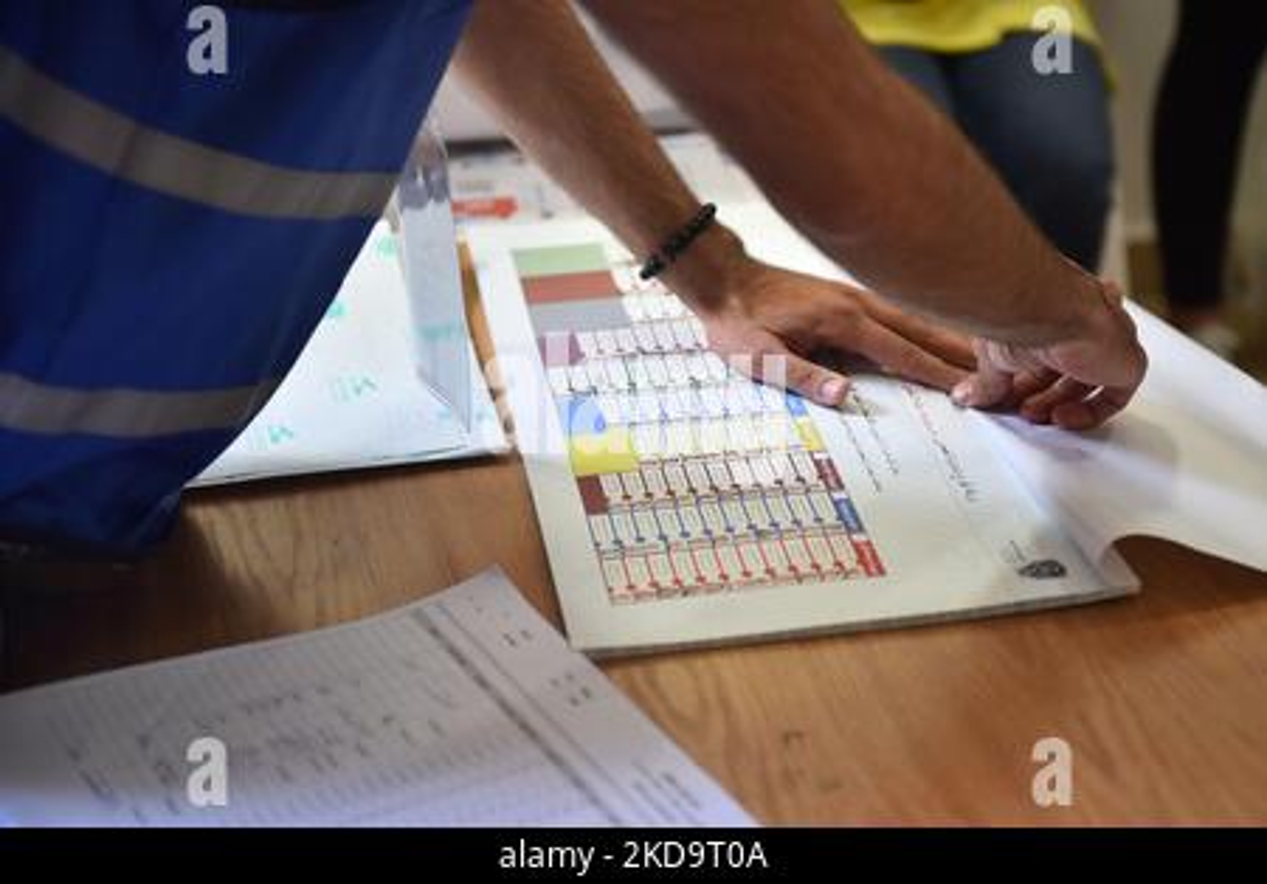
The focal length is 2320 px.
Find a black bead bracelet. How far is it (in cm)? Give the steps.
Pixel: (679, 243)
Endpoints: (640, 277), (716, 206)
Apparent span = √((716 - 640)² + (277 - 206)²) = 104 px
Real span ≈ 5.8 cm
Distance = focal length × real span / apparent span = 2320 × 5.8 / 104 = 129.4 cm
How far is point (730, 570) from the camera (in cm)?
110.0
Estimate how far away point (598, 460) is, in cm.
118.5
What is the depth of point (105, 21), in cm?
99.0
